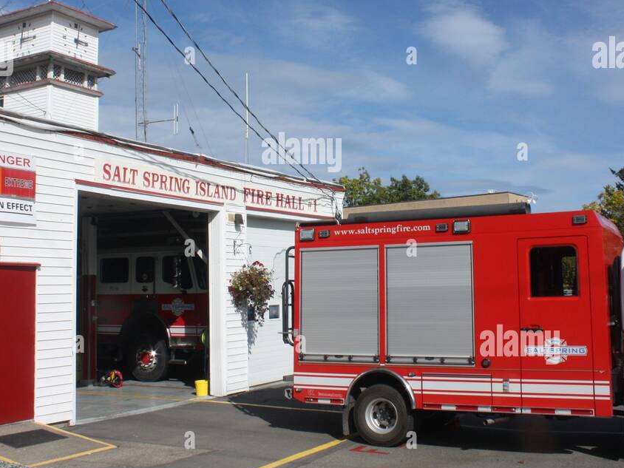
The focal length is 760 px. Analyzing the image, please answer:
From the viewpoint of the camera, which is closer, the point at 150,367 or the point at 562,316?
the point at 562,316

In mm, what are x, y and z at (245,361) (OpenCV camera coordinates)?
(-1420, 2684, 16227)

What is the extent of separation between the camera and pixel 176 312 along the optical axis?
1704cm

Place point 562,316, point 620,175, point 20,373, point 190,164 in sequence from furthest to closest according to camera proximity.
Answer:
point 620,175, point 190,164, point 20,373, point 562,316

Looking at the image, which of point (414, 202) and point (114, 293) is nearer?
point (114, 293)

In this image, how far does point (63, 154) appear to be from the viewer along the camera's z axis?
11969 mm

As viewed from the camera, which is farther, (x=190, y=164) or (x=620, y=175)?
(x=620, y=175)

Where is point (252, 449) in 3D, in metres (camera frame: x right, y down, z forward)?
(-0.81, 2.93, 10.50)

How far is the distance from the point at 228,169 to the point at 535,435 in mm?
8140

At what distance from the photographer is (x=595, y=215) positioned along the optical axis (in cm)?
940

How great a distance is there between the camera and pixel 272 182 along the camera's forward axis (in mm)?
17418

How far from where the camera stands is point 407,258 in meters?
10.5

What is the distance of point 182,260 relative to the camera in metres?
17.0

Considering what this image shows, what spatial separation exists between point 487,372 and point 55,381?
644 cm

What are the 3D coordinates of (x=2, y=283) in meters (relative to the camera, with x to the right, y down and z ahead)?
(-4.42, 0.70, 10.83)

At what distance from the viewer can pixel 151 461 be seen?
9.71 metres

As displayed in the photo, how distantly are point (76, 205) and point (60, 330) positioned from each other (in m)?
1.98

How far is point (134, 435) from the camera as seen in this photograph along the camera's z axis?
11573 millimetres

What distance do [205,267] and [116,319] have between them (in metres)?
2.94

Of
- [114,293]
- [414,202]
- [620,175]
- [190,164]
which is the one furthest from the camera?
[620,175]

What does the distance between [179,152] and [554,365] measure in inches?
325

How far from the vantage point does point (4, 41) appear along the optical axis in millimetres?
31593

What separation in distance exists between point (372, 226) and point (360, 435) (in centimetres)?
298
